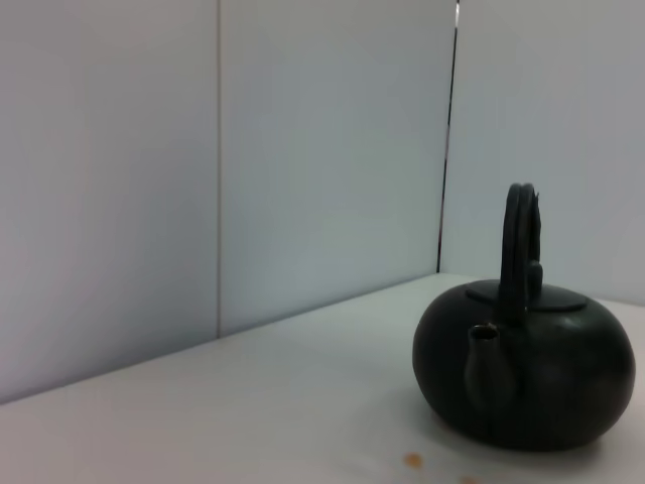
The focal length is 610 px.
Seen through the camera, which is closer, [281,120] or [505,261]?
[505,261]

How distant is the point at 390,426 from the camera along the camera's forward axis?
1.334ft

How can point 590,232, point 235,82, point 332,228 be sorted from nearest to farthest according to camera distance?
1. point 235,82
2. point 332,228
3. point 590,232

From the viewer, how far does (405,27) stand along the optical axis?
71.9 cm

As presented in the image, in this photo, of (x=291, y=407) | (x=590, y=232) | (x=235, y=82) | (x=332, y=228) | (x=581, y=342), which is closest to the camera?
(x=581, y=342)

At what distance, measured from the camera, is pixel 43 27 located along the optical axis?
40.2 cm

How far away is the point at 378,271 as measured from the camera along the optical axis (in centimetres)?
77.0

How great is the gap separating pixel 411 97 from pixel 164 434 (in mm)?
521

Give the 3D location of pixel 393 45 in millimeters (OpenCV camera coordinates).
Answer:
(89, -228, 707)

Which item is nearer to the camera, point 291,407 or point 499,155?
point 291,407

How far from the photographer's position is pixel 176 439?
0.38 metres

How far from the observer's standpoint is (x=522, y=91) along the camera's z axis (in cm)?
77.7

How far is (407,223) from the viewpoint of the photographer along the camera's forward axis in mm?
803

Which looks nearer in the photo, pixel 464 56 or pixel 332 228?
pixel 332 228

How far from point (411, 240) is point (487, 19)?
0.974 feet

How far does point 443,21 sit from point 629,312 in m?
0.42

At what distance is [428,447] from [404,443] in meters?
0.01

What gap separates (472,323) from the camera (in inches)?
14.66

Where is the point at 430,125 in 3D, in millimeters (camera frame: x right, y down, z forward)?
(150, -155, 802)

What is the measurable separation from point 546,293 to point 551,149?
43.6 cm

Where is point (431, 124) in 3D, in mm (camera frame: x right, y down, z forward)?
(152, -157, 804)

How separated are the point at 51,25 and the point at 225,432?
28.7cm

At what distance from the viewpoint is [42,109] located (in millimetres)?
412
